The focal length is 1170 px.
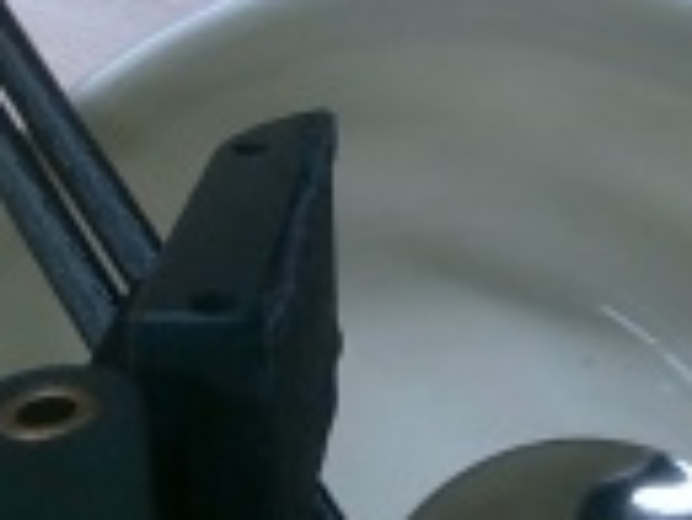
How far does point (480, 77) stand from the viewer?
13.5 cm

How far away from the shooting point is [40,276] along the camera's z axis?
106mm

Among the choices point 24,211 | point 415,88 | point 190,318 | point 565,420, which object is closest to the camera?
point 190,318

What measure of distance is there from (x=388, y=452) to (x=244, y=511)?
0.09 m

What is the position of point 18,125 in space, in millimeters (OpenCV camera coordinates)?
(-27, -11, 98)

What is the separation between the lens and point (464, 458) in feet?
0.54

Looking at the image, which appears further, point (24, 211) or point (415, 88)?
point (415, 88)

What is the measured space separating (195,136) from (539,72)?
0.133ft

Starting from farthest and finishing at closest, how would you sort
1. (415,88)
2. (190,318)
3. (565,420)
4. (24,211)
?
(565,420)
(415,88)
(24,211)
(190,318)

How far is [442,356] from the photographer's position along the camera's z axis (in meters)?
0.17

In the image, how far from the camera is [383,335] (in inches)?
6.52

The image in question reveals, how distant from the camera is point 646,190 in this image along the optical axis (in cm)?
14.4

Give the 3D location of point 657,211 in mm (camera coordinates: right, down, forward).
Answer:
(40, -6, 146)

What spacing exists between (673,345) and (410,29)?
2.44 inches

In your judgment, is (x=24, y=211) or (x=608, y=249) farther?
(x=608, y=249)

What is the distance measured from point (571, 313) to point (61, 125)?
3.49 inches

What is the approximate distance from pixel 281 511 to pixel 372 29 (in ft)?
0.22

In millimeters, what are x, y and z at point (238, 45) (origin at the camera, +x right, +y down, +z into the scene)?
(-11, -23, 124)

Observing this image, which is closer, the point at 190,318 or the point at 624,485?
the point at 190,318

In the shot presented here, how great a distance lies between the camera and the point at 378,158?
0.481 feet

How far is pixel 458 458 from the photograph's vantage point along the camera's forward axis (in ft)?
0.54

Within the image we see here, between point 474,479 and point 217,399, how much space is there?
0.269 ft

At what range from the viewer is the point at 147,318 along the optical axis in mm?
72
